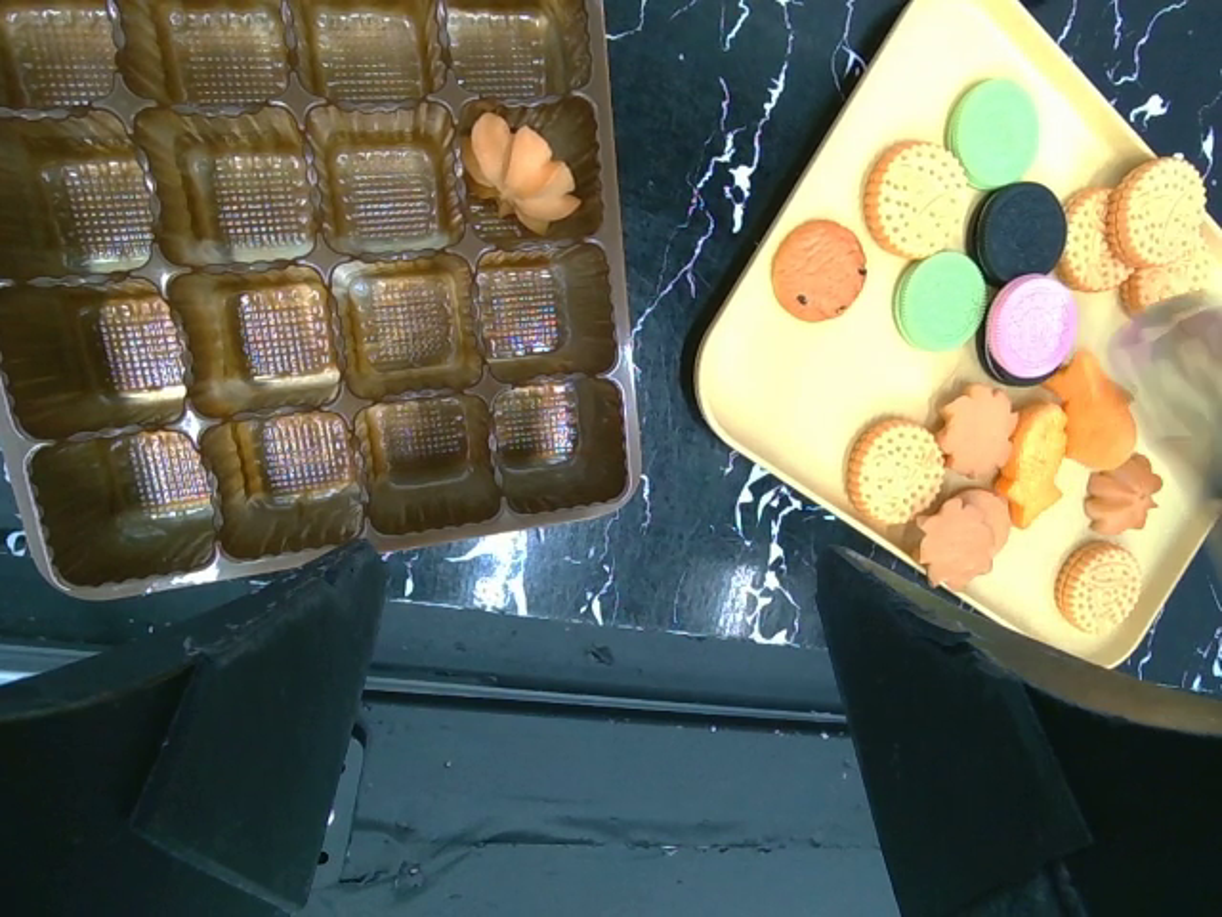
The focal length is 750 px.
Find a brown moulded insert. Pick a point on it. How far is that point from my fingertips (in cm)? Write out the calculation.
Where the fingertips would meet: pixel (604, 562), depth: about 14.9 cm
Brown moulded insert: pixel (125, 501), depth: about 24.7 cm
Forward = object depth - fingertip depth = 24.7 - 14.9 = 9.8 cm
Right of the fingertips: about -16.2 cm
Down from the fingertips: about -0.7 cm
Straight-line distance = sqrt(forward^2 + right^2 + down^2) = sqrt(9.8^2 + (-16.2)^2 + (-0.7)^2) = 18.9 cm
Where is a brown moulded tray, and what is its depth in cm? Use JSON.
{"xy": [281, 348], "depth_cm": 25.7}
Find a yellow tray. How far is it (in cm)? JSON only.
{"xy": [791, 390], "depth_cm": 32.3}
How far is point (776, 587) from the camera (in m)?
0.344
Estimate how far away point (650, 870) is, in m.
0.348
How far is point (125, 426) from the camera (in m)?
0.244
